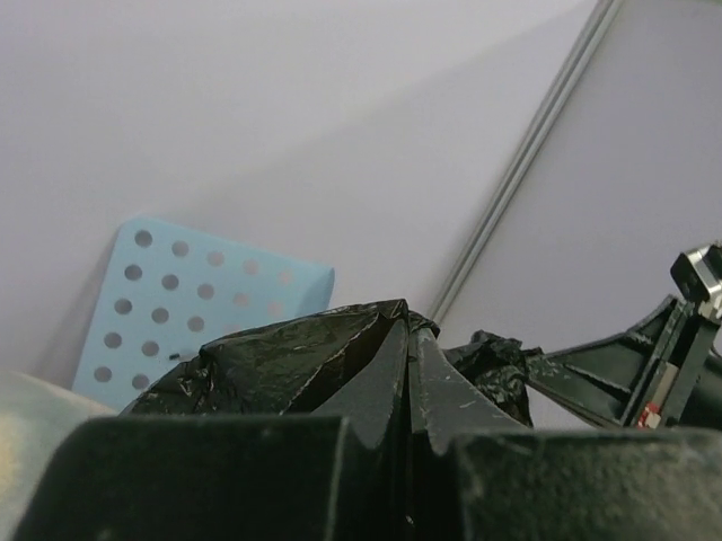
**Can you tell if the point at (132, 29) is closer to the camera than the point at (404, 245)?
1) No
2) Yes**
2)

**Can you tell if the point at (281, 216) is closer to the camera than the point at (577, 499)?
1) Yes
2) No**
2)

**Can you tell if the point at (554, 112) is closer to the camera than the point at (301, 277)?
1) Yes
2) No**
2)

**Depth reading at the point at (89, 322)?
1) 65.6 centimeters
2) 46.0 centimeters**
1)

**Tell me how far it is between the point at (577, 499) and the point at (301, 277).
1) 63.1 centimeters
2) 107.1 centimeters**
1)

